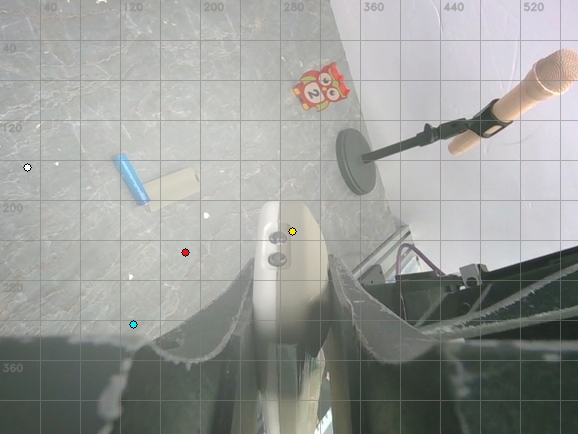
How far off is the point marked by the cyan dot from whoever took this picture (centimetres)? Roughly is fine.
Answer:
30
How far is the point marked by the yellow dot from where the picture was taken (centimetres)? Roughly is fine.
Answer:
11
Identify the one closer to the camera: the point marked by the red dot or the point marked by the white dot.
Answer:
point marked by the white dot
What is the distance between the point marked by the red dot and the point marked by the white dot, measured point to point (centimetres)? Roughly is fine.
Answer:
14
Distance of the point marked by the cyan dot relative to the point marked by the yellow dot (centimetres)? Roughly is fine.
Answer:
23
